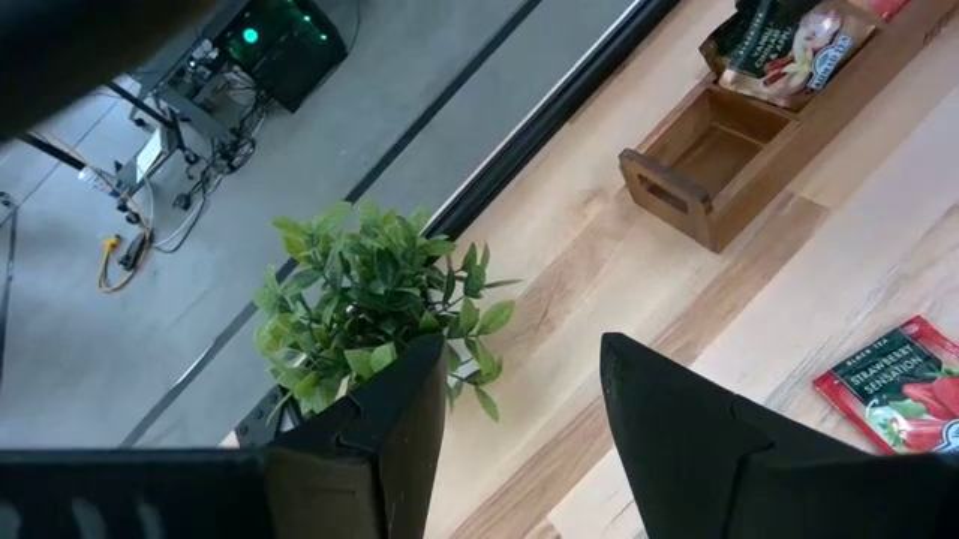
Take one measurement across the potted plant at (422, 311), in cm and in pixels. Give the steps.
Real span ≈ 15.5 cm
Endpoints: (261, 311), (511, 311)
Span in the image = 511 − 261 = 250 px
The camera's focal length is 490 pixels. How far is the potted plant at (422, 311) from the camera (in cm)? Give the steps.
Distance = focal length × real span ÷ span in the image = 490 × 15.5 ÷ 250 = 30.4 cm
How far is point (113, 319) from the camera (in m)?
2.610
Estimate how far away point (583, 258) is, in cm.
37.9
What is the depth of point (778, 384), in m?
0.281
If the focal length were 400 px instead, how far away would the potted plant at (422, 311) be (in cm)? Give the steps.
Distance = focal length × real span ÷ span in the image = 400 × 15.5 ÷ 250 = 24.8 cm
